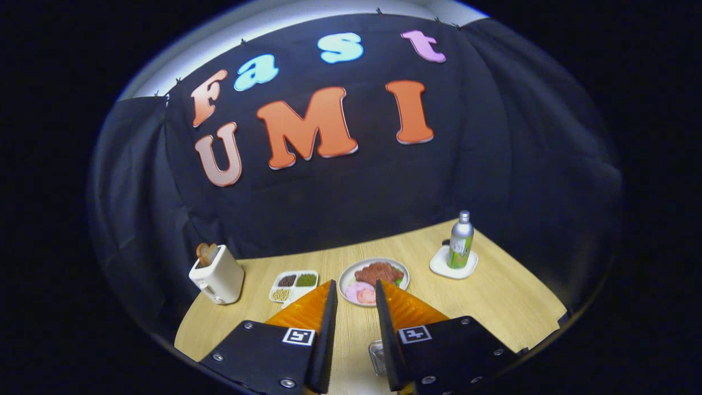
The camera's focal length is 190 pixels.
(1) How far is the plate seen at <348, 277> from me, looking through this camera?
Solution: 0.532 meters
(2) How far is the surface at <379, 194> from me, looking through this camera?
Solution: 0.749 meters
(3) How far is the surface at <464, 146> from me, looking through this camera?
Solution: 0.657 meters
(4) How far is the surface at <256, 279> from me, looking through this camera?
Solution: 0.600 meters
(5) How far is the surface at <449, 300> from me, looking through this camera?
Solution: 0.349 meters
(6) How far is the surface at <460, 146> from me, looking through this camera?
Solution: 0.660 meters
